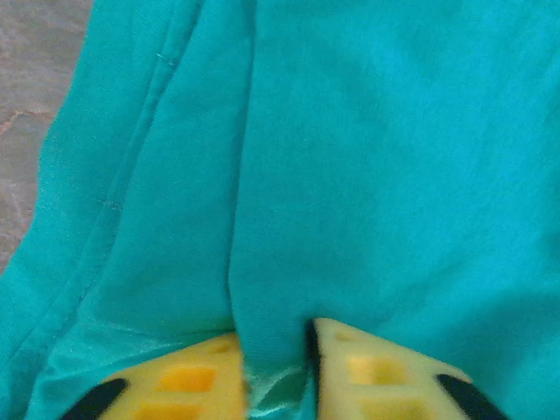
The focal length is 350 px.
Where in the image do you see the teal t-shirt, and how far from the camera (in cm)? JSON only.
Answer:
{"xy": [367, 157], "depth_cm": 8.7}

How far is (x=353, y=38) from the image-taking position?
8.1 centimetres

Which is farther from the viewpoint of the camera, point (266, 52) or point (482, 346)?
point (482, 346)

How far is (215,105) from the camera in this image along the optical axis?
3.33 inches

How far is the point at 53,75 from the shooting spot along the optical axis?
0.258ft

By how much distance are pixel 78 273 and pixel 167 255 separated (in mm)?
26

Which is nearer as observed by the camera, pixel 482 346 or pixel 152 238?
pixel 152 238

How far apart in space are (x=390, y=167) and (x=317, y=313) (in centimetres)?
4.3

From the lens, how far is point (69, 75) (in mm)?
79

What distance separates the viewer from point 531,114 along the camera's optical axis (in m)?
0.09

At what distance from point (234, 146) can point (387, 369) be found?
62mm

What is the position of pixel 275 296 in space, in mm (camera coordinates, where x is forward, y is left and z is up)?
(89, 0, -22)

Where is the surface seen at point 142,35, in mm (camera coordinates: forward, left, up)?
(76, 30, 39)

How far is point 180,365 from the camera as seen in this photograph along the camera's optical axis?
2.85 inches

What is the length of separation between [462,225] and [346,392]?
2.32 inches

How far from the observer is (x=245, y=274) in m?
0.09

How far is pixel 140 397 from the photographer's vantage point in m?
0.06
